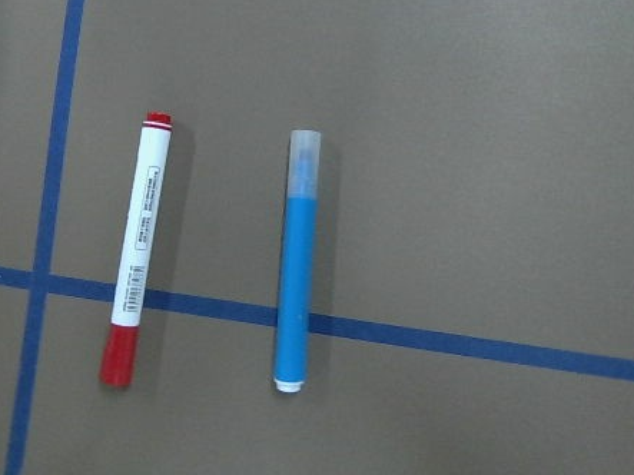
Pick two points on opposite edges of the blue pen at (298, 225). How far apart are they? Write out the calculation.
Physical span ≈ 13.3 cm
Edge pixels: (288, 391), (305, 130)
Span in pixels = √((305 - 288)² + (391 - 130)²) = 262 px
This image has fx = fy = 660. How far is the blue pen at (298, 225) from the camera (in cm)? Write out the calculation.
Distance = focal length · physical span / span in pixels = 660 · 13.3 / 262 = 33.5 cm
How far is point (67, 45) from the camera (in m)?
0.378
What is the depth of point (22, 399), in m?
0.361
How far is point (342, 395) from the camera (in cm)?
34.0
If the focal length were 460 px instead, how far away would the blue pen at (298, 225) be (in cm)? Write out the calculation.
Distance = focal length · physical span / span in pixels = 460 · 13.3 / 262 = 23.4 cm
